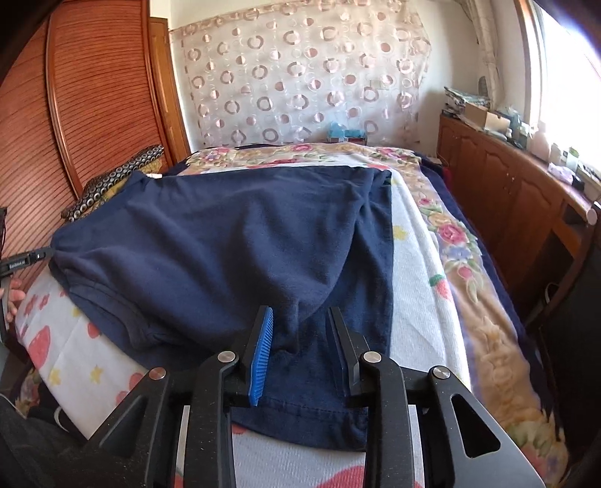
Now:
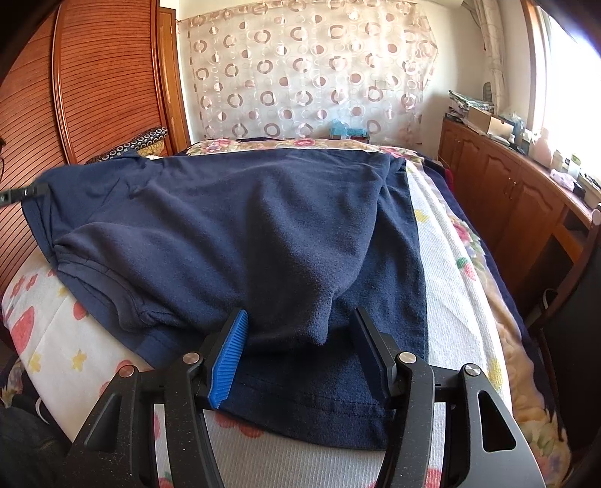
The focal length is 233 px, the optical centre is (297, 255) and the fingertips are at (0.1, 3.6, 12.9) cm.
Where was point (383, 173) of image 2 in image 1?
[364, 191]
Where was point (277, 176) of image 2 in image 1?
[262, 202]
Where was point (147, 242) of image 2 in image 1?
[149, 269]
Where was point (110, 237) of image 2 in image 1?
[117, 264]
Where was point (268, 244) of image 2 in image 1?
[250, 270]
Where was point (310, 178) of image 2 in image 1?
[293, 202]
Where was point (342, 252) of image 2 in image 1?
[314, 279]
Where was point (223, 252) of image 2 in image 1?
[214, 279]
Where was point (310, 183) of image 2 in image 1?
[293, 207]
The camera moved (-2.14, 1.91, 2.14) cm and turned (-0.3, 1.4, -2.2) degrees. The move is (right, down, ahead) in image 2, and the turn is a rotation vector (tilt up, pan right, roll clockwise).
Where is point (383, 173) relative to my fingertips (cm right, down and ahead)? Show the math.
In image 1: (364, 191)
Lens distortion: too large to triangulate
Depth by eye: about 24.4 cm
Right of the camera: about 9.9 cm
Down from the camera: about -9.5 cm
Offset = (right, down, depth) - fingertips = (9.9, -9.5, 24.4) - (0.1, 3.6, 12.9) = (9.8, -13.1, 11.5) cm
Is that point where the fingertips would close? no
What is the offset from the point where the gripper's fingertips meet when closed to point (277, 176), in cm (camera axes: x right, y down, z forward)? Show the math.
In image 1: (262, 202)
Lens distortion: too large to triangulate
Depth by eye: about 23.7 cm
Right of the camera: about -2.2 cm
Down from the camera: about -8.4 cm
Offset = (right, down, depth) - fingertips = (-2.2, -8.4, 23.7) - (0.1, 3.6, 12.9) = (-2.3, -12.0, 10.8) cm
Is that point where the fingertips would close? no
